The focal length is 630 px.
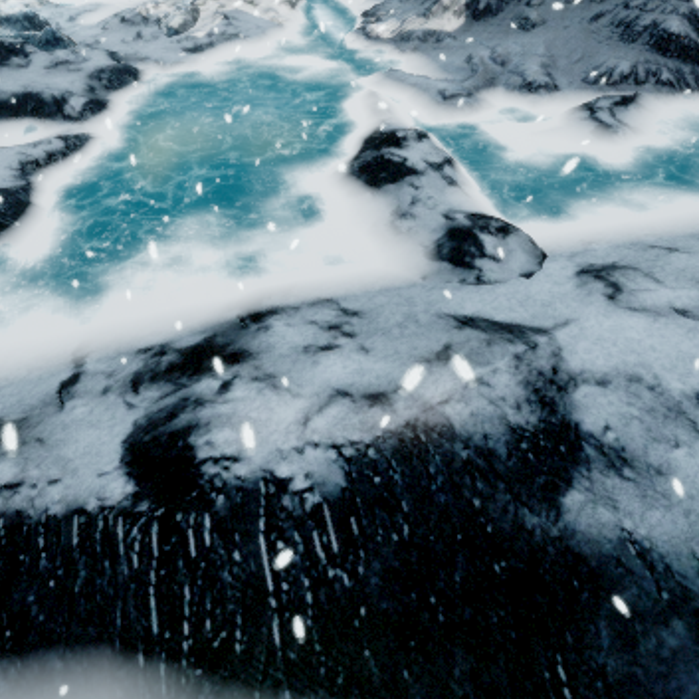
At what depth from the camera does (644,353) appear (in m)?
4.55

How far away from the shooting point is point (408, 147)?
695 cm

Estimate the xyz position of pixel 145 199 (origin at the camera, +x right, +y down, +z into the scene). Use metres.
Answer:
(-2.40, -1.76, 7.05)

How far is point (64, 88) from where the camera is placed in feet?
26.8

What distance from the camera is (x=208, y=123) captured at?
848 centimetres

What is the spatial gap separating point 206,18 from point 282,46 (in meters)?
1.73

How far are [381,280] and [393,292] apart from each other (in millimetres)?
300

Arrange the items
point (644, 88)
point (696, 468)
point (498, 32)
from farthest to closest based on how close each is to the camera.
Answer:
1. point (498, 32)
2. point (644, 88)
3. point (696, 468)

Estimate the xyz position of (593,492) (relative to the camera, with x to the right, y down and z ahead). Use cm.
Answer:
(131, 75, 380)

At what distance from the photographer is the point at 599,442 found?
3997mm

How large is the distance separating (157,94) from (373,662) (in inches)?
328

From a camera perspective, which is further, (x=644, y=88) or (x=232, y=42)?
(x=232, y=42)

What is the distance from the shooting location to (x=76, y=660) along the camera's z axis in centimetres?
330

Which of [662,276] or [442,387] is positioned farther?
[662,276]

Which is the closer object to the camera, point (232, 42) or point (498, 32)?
point (498, 32)

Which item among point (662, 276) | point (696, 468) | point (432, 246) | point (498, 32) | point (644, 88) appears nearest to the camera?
point (696, 468)

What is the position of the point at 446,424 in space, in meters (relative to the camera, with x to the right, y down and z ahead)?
(0.56, 0.42, 3.97)

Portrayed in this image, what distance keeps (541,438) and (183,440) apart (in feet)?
6.96

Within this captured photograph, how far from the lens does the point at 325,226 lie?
636 cm

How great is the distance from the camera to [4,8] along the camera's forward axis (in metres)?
11.2

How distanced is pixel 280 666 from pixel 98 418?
1873 millimetres

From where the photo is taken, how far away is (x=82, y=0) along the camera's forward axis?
1247 centimetres

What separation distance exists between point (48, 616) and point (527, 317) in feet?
11.8
